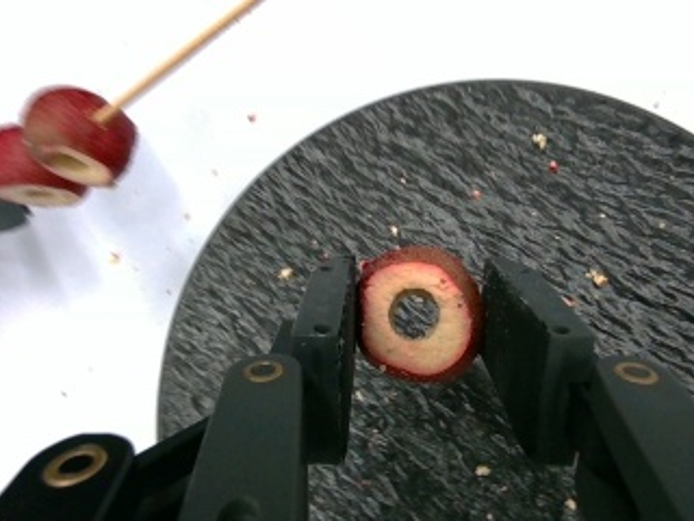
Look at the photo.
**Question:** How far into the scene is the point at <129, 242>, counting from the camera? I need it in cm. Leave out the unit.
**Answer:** 22.8

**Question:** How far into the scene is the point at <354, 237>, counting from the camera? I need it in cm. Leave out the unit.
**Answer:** 17.8

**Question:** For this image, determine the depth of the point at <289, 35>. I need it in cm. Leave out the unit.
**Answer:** 24.1

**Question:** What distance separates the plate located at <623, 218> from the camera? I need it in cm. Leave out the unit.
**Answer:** 14.7

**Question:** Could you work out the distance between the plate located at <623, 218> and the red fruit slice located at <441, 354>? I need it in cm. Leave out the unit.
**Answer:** 10.2

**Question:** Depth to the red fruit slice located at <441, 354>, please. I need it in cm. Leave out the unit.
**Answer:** 8.2

